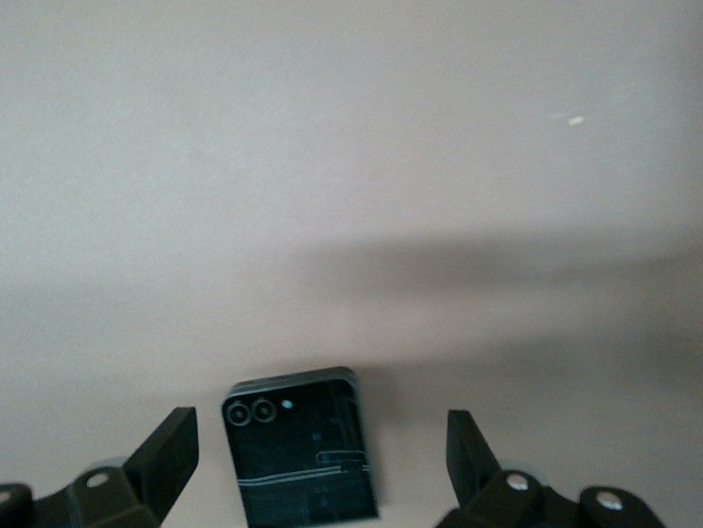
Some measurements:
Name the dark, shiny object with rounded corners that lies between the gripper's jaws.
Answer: A phone
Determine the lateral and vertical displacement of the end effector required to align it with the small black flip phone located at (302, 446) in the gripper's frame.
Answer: Left by 0.015 meters, down by 0.038 meters.
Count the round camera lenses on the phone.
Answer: Two lenses
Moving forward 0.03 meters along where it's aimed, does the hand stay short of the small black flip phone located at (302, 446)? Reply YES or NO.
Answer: YES.
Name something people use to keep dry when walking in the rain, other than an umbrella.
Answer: A raincoat
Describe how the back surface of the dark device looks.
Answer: It is glossy and black, with pale lines reflected across it.
